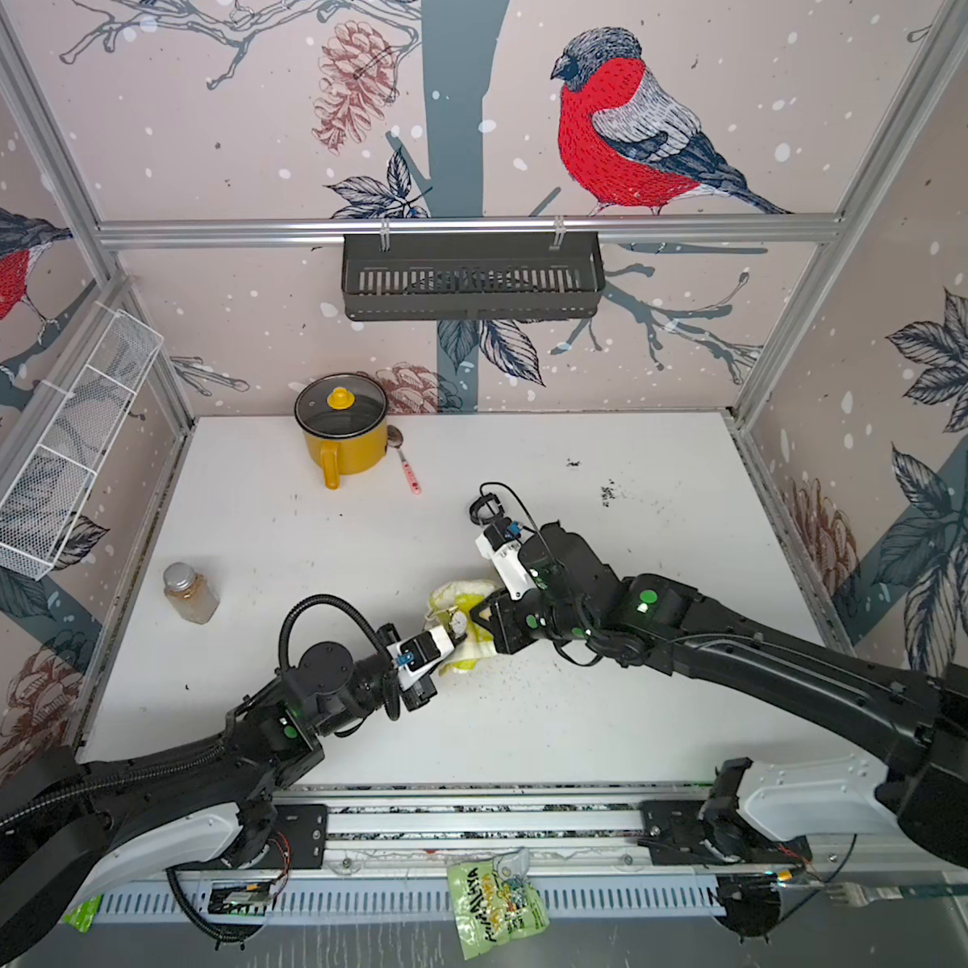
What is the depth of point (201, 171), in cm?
89.9
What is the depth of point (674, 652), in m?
0.522
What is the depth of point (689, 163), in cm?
89.2
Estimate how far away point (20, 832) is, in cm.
46.0
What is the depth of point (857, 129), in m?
0.851
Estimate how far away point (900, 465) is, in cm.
81.5
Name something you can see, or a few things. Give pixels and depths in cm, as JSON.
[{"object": "green white snack bag", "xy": [496, 902], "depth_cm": 69.4}, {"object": "black hanging wire basket", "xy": [557, 274], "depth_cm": 95.3}, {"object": "small glass spice jar", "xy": [189, 591], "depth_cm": 88.1}, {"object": "yellow pot with lid", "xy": [343, 427], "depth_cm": 105.0}, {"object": "pink handled spoon", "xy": [395, 436], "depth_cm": 118.5}]
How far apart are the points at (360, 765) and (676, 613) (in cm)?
51.3
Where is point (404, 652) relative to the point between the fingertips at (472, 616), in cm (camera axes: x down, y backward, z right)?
0.2, 13.8, -8.1
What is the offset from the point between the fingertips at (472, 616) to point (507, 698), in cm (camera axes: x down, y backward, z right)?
14.6, -10.2, 5.9
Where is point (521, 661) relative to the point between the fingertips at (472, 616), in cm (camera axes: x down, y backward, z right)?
10.3, -13.4, 8.4
